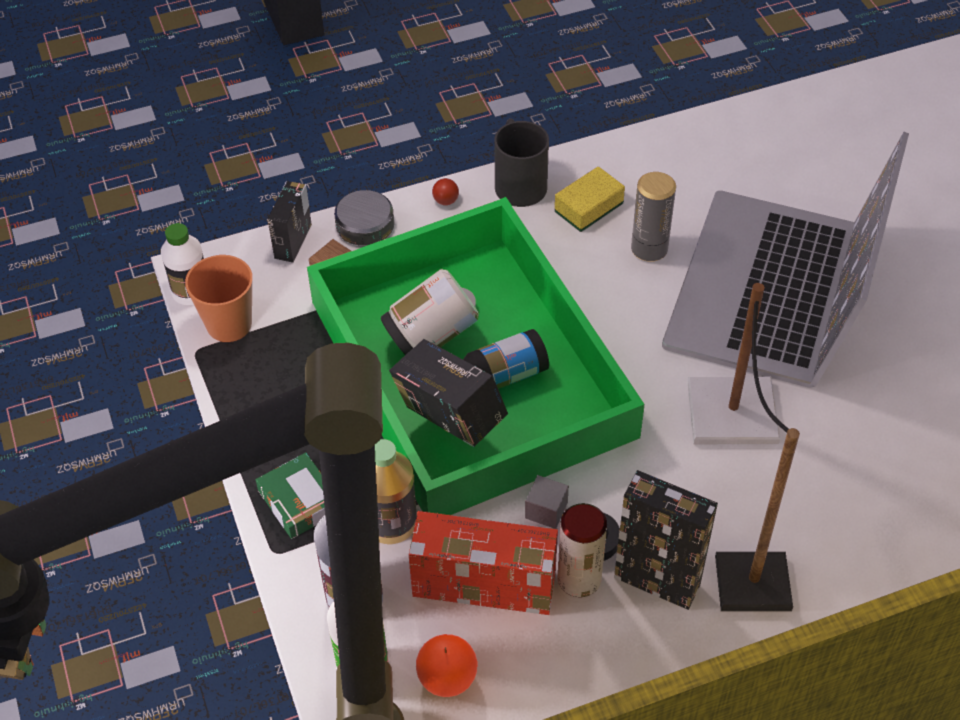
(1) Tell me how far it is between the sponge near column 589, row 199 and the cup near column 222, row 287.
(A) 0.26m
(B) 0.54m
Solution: B
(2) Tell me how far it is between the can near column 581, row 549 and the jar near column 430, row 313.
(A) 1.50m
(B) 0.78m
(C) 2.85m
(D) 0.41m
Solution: D
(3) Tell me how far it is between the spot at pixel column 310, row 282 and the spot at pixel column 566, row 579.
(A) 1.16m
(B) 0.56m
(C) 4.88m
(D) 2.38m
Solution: B
